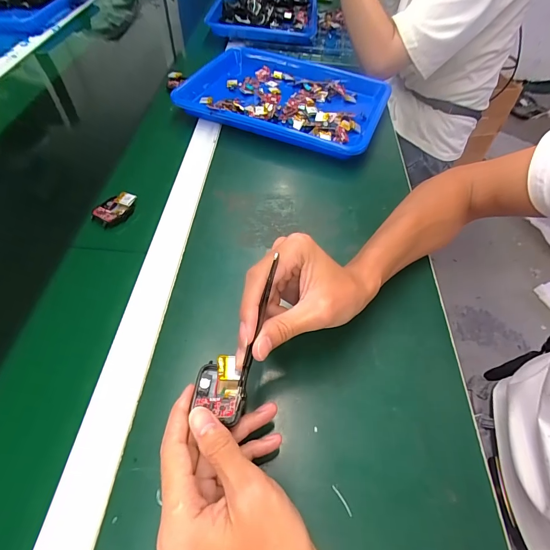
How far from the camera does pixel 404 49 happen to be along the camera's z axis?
633mm

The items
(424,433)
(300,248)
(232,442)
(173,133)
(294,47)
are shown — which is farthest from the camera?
(294,47)

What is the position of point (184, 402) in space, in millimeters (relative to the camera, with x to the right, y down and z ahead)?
(-65, 92, 239)

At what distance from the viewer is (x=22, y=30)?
2.424 feet

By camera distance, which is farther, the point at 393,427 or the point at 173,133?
the point at 173,133

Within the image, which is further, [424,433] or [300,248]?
[424,433]

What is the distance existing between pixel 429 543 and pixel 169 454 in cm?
20.3

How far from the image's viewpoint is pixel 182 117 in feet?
1.928

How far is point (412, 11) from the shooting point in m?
0.578

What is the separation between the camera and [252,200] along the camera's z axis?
0.449 metres

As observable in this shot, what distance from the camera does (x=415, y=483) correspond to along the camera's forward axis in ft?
0.874

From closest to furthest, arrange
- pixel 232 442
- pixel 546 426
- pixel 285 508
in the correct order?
pixel 285 508
pixel 232 442
pixel 546 426

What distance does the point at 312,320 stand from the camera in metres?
0.251

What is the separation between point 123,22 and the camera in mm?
1079

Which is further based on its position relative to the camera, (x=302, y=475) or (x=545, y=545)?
(x=545, y=545)

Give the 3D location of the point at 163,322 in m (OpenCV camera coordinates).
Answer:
(-0.114, 0.048, 0.339)

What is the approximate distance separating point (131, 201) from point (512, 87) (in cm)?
140.1

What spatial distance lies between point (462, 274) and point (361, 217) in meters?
1.009

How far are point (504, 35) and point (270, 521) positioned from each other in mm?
907

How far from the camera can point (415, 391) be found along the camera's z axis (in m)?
0.313

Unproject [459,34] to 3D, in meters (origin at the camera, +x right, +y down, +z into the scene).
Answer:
(0.335, -0.438, 0.604)

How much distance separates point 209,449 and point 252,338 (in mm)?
76

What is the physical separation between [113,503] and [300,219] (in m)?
0.347
